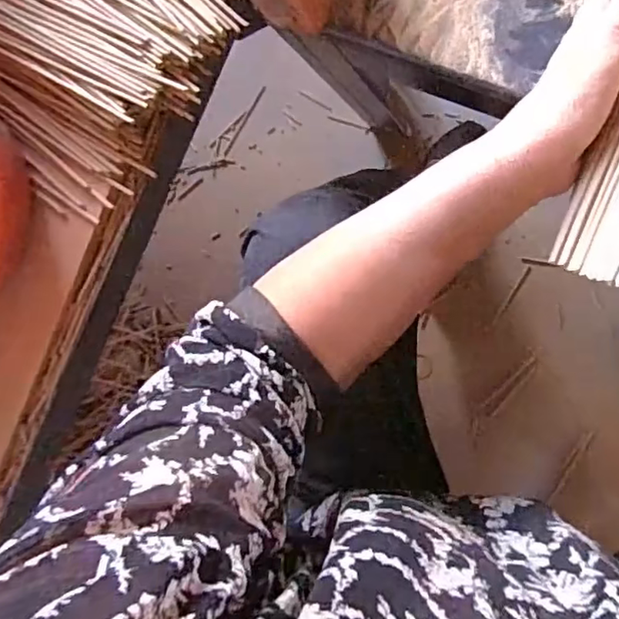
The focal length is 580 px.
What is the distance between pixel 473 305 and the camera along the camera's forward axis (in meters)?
0.858

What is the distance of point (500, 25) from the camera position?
40.1 cm

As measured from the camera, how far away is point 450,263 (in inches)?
14.08

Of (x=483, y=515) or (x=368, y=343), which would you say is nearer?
(x=368, y=343)

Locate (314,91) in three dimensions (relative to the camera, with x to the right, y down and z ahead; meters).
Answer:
(0.009, -0.362, 0.900)

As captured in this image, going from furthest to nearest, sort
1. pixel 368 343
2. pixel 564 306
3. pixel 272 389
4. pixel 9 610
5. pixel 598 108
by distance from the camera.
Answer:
pixel 564 306 → pixel 368 343 → pixel 272 389 → pixel 598 108 → pixel 9 610

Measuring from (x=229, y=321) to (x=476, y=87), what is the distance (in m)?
0.260

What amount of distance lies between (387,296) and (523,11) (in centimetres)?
25.0

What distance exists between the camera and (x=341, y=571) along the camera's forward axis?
0.266 metres

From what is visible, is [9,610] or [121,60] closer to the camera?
[9,610]

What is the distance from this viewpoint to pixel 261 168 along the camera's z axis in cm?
94.5

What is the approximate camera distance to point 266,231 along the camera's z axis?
43.1cm

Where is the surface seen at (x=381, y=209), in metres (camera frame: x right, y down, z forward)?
(0.045, -0.064, 0.348)

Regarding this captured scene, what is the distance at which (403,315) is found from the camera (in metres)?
0.377

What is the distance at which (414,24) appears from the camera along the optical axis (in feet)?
1.384

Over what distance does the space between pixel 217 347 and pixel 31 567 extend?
0.485 feet

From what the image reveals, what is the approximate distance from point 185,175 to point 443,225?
711mm

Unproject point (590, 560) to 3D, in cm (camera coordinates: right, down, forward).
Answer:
(16.3, 14.0, 34.3)

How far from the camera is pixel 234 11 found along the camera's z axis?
1.519 feet

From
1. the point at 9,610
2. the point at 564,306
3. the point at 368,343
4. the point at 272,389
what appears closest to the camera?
the point at 9,610

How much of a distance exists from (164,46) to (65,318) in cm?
24.1

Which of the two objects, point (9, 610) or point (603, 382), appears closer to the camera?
point (9, 610)

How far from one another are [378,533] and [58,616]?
15.5cm
